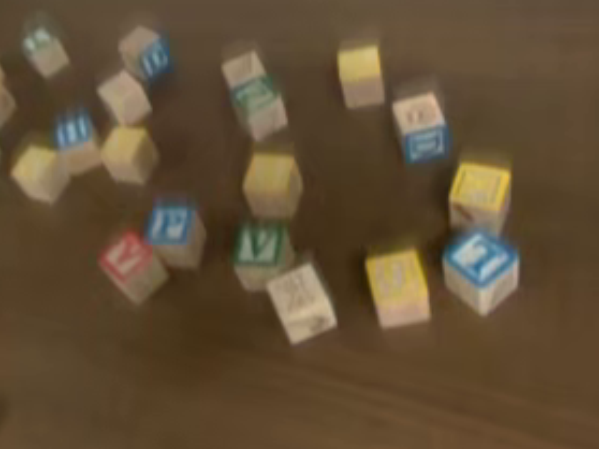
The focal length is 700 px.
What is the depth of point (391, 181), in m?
0.49
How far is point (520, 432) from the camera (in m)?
0.36
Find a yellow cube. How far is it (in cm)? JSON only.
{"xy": [481, 190], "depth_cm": 42.5}
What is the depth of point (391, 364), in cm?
40.4
